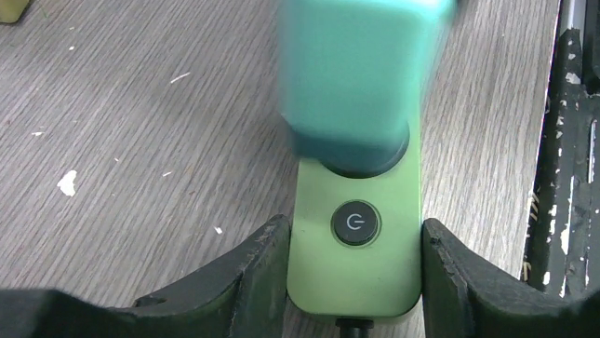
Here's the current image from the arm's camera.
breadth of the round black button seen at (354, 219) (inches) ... 0.6
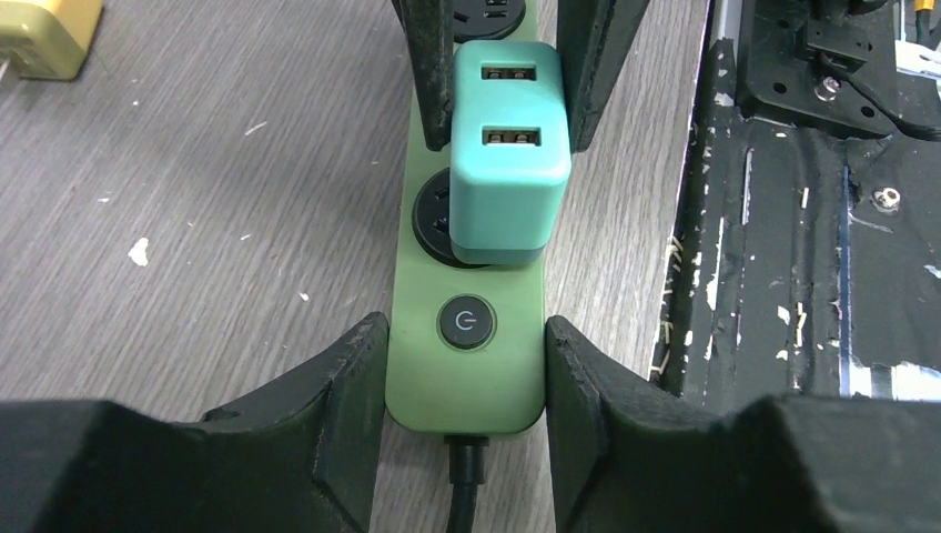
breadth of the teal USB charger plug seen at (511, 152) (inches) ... 1.0
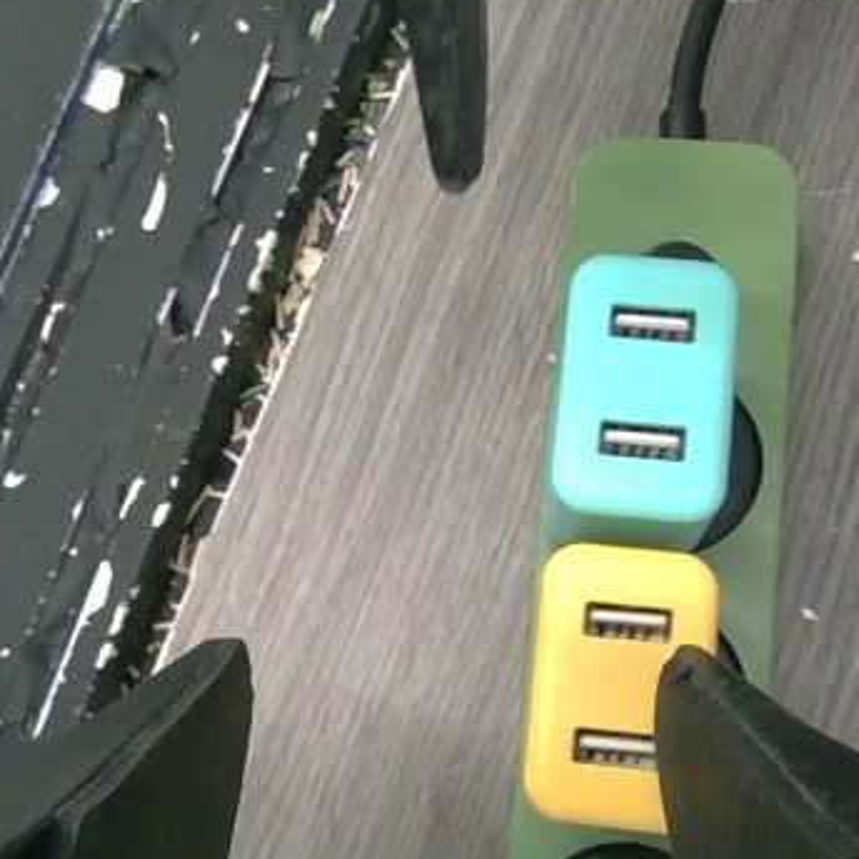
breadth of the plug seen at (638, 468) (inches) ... 1.0
